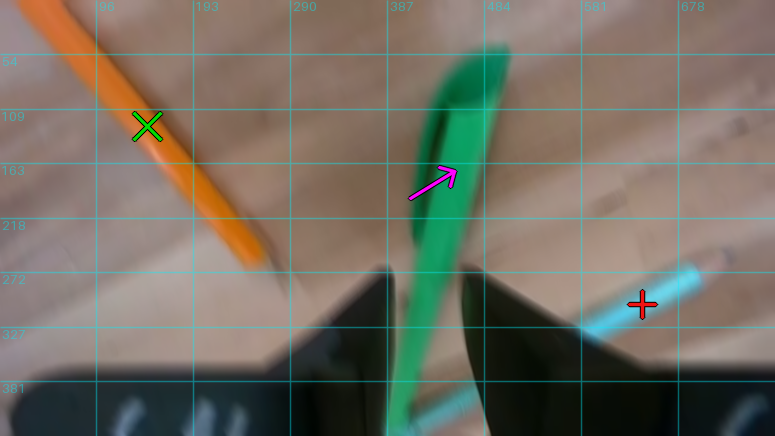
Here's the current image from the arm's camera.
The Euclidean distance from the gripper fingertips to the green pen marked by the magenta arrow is 3.2 cm.
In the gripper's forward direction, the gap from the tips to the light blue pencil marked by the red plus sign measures 2.1 cm.
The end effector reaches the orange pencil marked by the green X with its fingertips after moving 7.1 cm to the left, 4.4 cm up and 0.1 cm forward.
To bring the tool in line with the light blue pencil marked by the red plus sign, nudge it right.
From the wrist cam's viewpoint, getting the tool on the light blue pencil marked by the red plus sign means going down.
